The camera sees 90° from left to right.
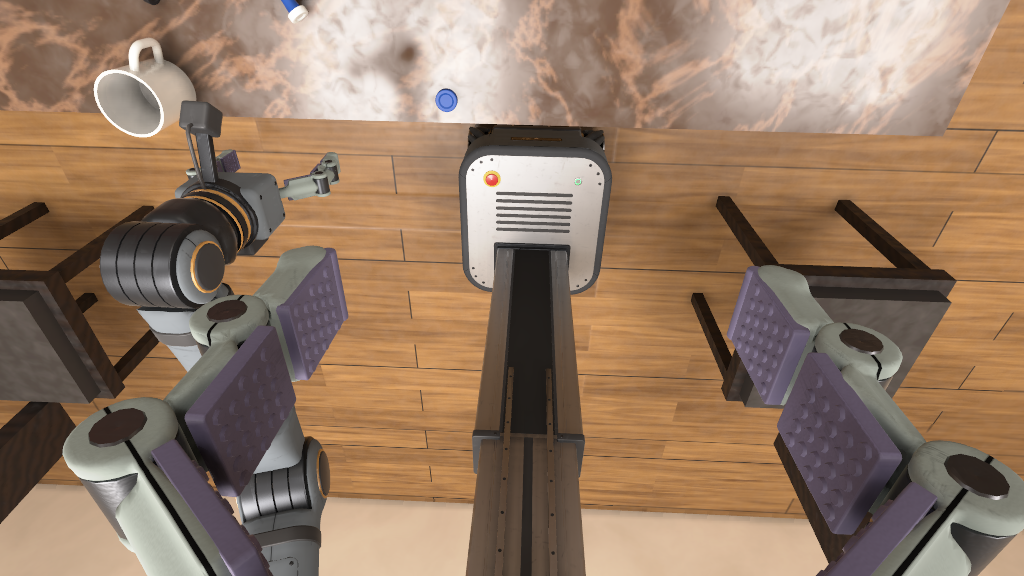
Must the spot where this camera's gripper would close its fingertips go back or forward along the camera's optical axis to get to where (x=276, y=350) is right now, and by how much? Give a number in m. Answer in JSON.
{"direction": "back", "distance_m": 0.032}

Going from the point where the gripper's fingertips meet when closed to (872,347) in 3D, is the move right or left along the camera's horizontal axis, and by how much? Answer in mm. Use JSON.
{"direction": "right", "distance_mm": 65}

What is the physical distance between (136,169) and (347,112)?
1325mm

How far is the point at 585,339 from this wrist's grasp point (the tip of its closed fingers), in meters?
1.898

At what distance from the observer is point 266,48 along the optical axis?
0.737 meters

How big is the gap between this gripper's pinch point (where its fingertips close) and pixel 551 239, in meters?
1.349

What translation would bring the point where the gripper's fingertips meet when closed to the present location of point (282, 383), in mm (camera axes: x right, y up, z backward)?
(-57, -20, 29)

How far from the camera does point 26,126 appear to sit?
160.7cm

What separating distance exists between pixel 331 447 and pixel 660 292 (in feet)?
5.551

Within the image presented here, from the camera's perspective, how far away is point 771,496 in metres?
2.528

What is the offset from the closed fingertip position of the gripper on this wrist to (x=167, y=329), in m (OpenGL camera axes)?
(-0.283, -0.033, -0.271)

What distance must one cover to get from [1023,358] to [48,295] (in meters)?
3.271

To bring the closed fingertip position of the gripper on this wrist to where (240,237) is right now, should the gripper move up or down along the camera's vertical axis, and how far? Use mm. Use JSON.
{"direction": "up", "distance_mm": 46}

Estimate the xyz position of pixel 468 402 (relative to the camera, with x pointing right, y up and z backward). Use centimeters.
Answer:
(-19.0, -49.9, -223.5)

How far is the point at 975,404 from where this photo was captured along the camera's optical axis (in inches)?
83.43

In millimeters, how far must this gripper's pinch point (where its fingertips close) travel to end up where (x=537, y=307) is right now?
1111

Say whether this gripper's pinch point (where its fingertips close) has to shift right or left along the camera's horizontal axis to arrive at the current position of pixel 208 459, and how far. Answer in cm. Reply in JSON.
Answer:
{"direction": "left", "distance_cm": 6.1}

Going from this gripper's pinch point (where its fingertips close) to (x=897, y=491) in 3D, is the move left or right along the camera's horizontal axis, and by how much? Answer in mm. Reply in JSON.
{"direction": "right", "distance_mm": 56}

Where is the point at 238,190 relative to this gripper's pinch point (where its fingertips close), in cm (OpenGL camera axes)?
(-25.3, 8.8, -32.2)

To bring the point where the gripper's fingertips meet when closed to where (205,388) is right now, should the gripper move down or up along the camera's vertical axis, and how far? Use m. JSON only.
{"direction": "down", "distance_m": 0.018}
